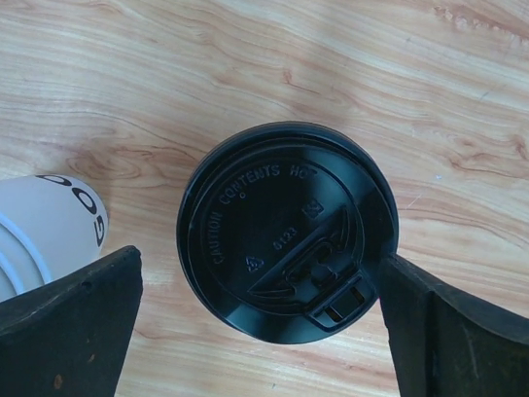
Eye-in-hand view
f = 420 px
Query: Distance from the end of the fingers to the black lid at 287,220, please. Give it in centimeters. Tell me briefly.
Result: That's about 1.7 centimetres.
